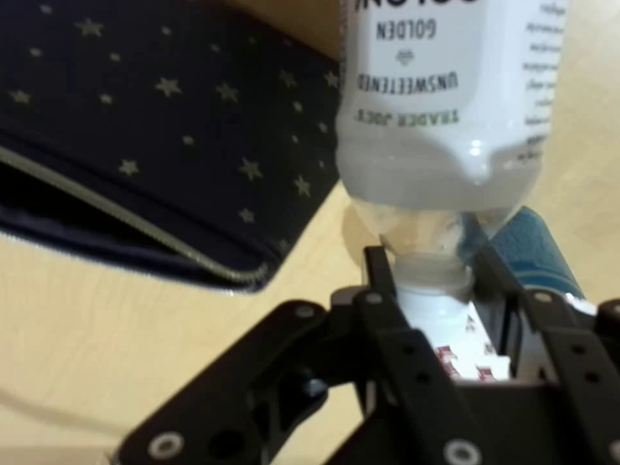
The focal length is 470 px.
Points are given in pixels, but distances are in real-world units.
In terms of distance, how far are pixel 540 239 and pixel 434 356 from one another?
19.7 cm

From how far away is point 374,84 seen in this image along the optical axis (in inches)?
4.79

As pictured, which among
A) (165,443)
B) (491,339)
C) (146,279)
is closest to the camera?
(165,443)

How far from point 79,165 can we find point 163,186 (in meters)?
0.024

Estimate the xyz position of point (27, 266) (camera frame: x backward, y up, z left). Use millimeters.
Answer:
(-380, -26, 214)

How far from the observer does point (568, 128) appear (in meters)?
0.239

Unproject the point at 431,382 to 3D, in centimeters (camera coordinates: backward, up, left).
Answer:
(-8.7, -2.8, -2.3)

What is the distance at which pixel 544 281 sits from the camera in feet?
0.742

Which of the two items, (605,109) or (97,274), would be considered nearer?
(605,109)

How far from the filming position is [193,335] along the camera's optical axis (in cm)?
41.5

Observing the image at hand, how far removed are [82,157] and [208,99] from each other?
0.052m

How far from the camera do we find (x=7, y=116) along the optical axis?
0.468 ft

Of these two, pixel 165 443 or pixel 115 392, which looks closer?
pixel 165 443

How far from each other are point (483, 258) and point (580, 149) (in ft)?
0.450

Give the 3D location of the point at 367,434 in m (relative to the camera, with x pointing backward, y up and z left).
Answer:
(-0.084, -0.036, -0.010)

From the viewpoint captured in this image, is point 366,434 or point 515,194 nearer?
point 366,434

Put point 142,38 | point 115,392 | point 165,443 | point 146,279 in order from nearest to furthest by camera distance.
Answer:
point 165,443
point 142,38
point 146,279
point 115,392

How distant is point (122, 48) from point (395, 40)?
0.351 ft

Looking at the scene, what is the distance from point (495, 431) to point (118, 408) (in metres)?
0.525

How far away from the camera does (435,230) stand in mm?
135

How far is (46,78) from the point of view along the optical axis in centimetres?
15.5

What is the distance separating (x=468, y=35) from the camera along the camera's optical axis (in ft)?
0.366

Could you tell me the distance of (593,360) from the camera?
9.1cm
